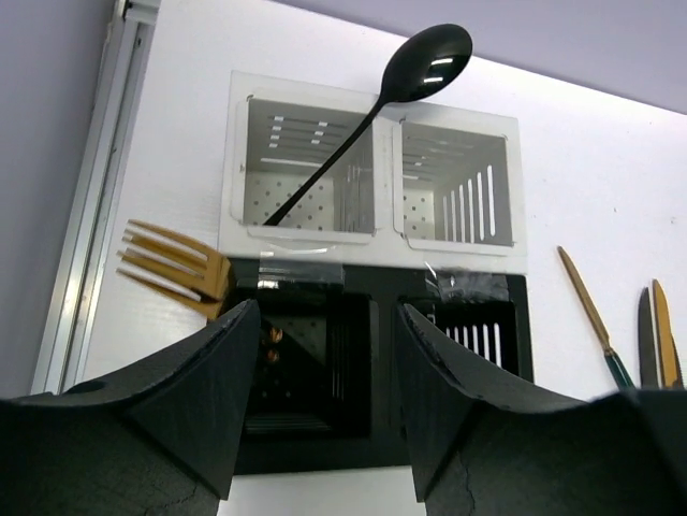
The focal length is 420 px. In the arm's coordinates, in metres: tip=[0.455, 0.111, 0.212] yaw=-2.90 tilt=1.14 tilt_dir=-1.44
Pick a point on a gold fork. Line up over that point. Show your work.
Gold fork: at (172, 261)
Going straight down, the gripper lands at: (274, 341)
Error right in the image: about -0.061 m
Error up in the image: about 0.025 m
Image right, in the arm's axes = (cos(yaw), sin(yaw)) = (cos(-2.90), sin(-2.90)) = (-0.971, -0.239)
Image up, in the arm's axes = (-sin(yaw), cos(yaw)) = (0.239, -0.971)
Move = error right * image right + error up * image up = -0.061 * (-0.971, -0.239) + 0.025 * (0.239, -0.971) = (0.065, -0.010) m
New position = tip + move = (0.455, 0.111) + (0.065, -0.010) = (0.520, 0.101) m
Length of the move = sqrt(0.065^2 + (-0.010)^2) = 0.066 m
Lined up to begin with (within 0.02 m)? 0.066 >= 0.02, so no
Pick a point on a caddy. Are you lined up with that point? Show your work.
Caddy: at (376, 355)
Going straight down, the gripper lands at: (274, 341)
Error right in the image: about 0.044 m
Error up in the image: about -0.013 m
Image right, in the arm's axes = (cos(yaw), sin(yaw)) = (cos(-2.90), sin(-2.90)) = (-0.971, -0.239)
Image up, in the arm's axes = (-sin(yaw), cos(yaw)) = (0.239, -0.971)
Move = error right * image right + error up * image up = 0.044 * (-0.971, -0.239) + (-0.013) * (0.239, -0.971) = (-0.046, 0.002) m
New position = tip + move = (0.455, 0.111) + (-0.046, 0.002) = (0.409, 0.113) m
Length of the move = sqrt((-0.046)^2 + 0.002^2) = 0.046 m
Lined up (within 0.02 m)? 0.046 >= 0.02, so no
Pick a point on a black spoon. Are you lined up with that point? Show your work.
Black spoon: at (427, 62)
Going straight down, the gripper lands at: (274, 341)
Error right in the image: about 0.062 m
Error up in the image: about 0.144 m
Image right, in the arm's axes = (cos(yaw), sin(yaw)) = (cos(-2.90), sin(-2.90)) = (-0.971, -0.239)
Image up, in the arm's axes = (-sin(yaw), cos(yaw)) = (0.239, -0.971)
Move = error right * image right + error up * image up = 0.062 * (-0.971, -0.239) + 0.144 * (0.239, -0.971) = (-0.026, -0.155) m
New position = tip + move = (0.455, 0.111) + (-0.026, -0.155) = (0.429, -0.044) m
Length of the move = sqrt((-0.026)^2 + (-0.155)^2) = 0.157 m
Lined up (within 0.02 m)? 0.157 >= 0.02, so no
